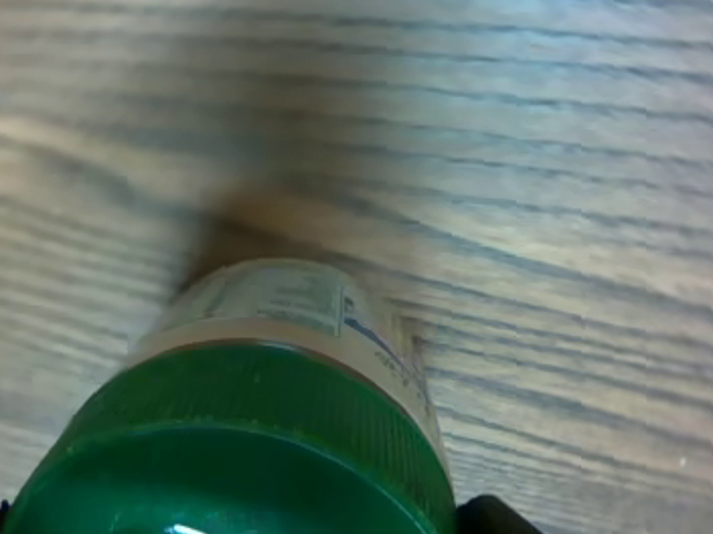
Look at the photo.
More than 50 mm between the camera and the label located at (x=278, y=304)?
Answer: Yes
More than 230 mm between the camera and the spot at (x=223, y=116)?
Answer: No
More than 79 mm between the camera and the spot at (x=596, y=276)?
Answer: Yes
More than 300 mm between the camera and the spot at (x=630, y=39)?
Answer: No
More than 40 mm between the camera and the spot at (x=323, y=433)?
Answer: Yes
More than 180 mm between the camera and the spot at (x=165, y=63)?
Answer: No
